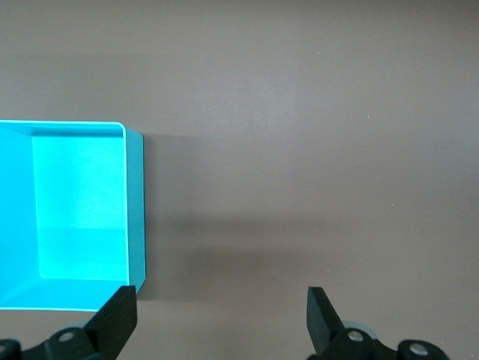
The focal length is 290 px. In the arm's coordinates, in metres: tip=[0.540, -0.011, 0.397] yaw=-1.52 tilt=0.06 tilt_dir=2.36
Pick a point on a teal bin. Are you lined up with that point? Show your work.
Teal bin: at (135, 211)
Where the gripper would land: (245, 188)
Error right in the image: about -0.194 m
Error up in the image: about -0.028 m
Image right, in the arm's axes = (cos(yaw), sin(yaw)) = (cos(-1.52), sin(-1.52)) = (0.051, -0.999)
Image up, in the arm's axes = (-sin(yaw), cos(yaw)) = (0.999, 0.051)
Move = error right * image right + error up * image up = -0.194 * (0.051, -0.999) + (-0.028) * (0.999, 0.051) = (-0.038, 0.192) m
New position = tip + move = (0.540, -0.011) + (-0.038, 0.192) = (0.502, 0.181) m
Length of the move = sqrt((-0.038)^2 + 0.192^2) = 0.196 m
Lined up (within 0.02 m)? 0.196 >= 0.02, so no
